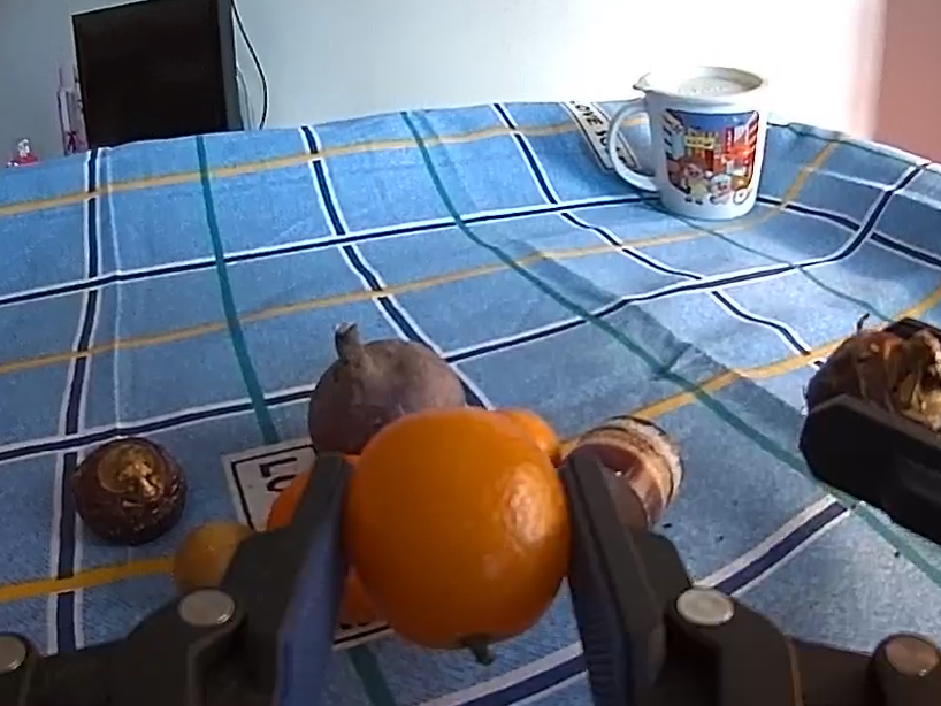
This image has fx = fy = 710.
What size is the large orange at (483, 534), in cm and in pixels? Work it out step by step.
True size ~ 3.3 cm
Opposite edges: (346, 534), (568, 534)
Size in pixels = 568 - 346 = 222 px
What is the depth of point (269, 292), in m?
0.367
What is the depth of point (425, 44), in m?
1.439
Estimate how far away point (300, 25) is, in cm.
159.9
